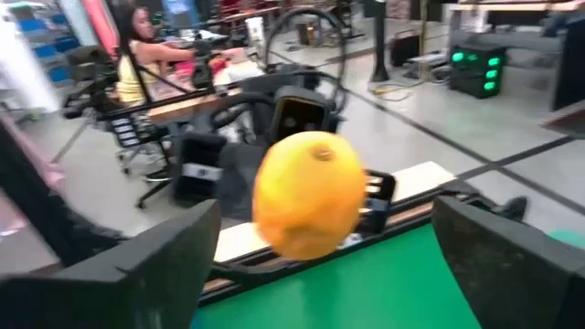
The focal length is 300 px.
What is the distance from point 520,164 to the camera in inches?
82.71

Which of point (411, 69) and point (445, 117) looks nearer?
point (445, 117)

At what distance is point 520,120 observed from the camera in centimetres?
260.2

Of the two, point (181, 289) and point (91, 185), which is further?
point (91, 185)

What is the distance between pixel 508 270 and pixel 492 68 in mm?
3697

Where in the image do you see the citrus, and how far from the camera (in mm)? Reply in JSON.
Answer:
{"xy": [309, 194], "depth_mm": 129}

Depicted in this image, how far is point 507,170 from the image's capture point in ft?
6.79

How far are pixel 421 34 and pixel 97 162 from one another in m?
4.36

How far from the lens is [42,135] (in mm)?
3948

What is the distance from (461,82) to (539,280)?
386.6 centimetres

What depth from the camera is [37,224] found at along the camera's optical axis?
0.38 m

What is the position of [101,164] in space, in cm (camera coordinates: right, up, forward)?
(-197.0, -0.1, 304.6)

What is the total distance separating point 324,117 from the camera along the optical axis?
26.4cm

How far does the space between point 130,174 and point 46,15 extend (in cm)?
328.1

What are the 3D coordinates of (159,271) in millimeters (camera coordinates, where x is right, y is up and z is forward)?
(-31, -26, 70)

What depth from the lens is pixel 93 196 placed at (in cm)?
252.1

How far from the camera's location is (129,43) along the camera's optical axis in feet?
4.97

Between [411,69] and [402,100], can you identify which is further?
[411,69]
